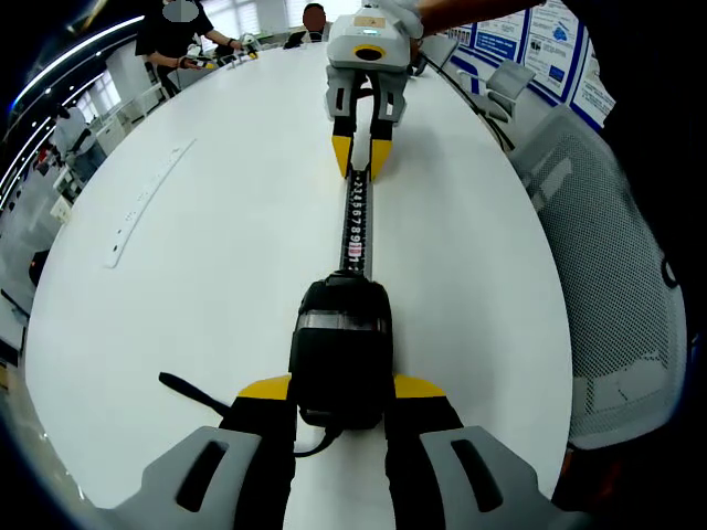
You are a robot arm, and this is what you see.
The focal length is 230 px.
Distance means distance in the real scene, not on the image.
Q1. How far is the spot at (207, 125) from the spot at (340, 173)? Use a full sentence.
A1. distance from the spot at (207, 125) to the spot at (340, 173) is roughly 40.5 centimeters

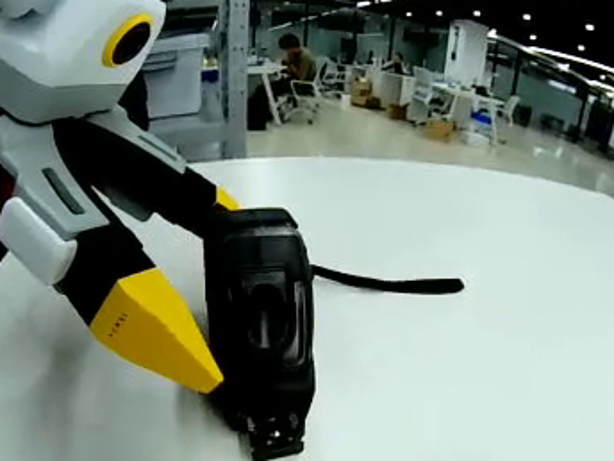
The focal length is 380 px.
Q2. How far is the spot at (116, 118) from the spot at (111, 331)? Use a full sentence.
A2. distance from the spot at (116, 118) to the spot at (111, 331) is roughly 12.5 centimeters

